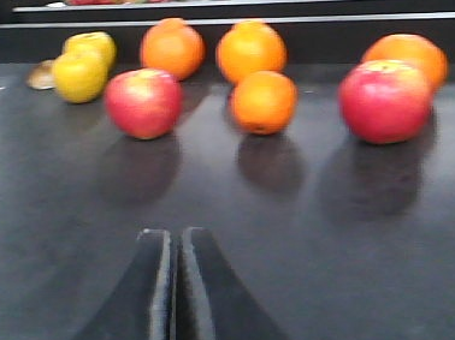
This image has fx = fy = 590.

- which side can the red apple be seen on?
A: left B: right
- A
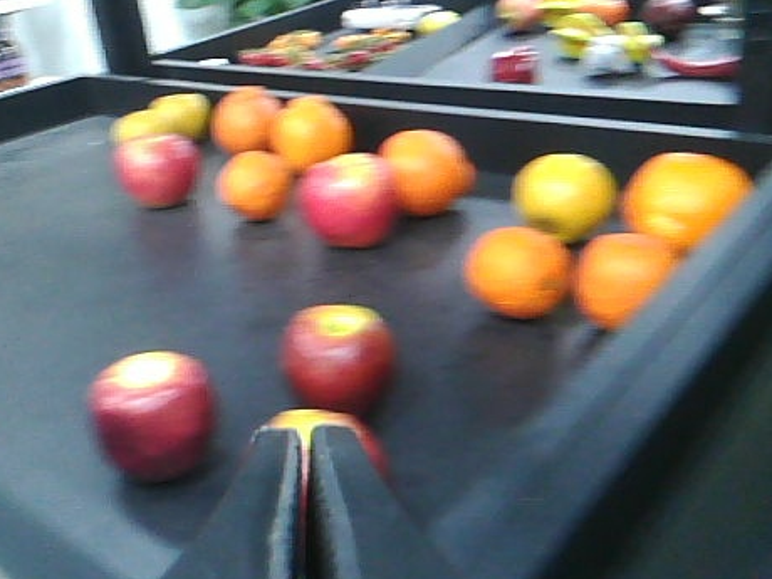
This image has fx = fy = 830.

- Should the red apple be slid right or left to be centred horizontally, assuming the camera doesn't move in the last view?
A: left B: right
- B
